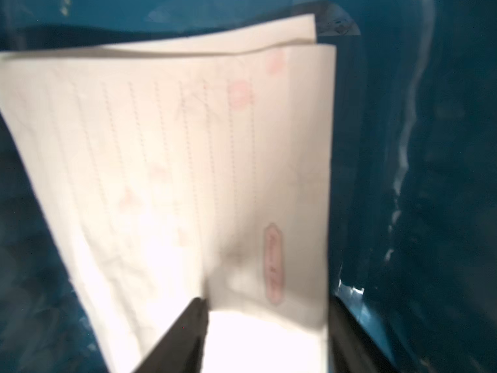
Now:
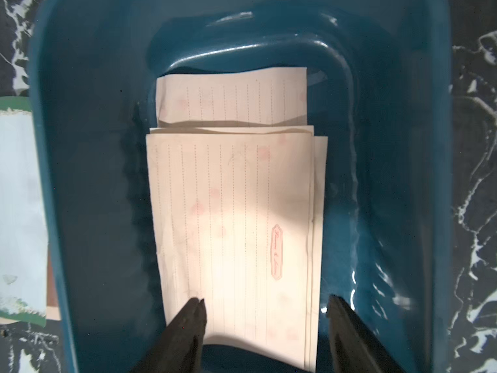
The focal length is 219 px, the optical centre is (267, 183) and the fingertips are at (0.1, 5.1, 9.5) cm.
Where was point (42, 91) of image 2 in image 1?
out of view
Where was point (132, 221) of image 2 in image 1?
[5, 242]
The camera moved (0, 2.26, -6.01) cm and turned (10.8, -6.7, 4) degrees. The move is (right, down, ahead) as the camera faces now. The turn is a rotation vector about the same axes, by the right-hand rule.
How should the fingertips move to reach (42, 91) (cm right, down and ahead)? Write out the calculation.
In image 1: out of view, so can't triangulate
Depth by eye: about 9.6 cm
Right of the camera: about -9.9 cm
Down from the camera: about -3.8 cm
From the fingertips = (right, down, depth) - fingertips = (-9.9, -3.8, 9.6) - (0.1, 5.1, 9.5) = (-10.0, -8.9, 0.1) cm
Would closing now pinch that exact spot? no
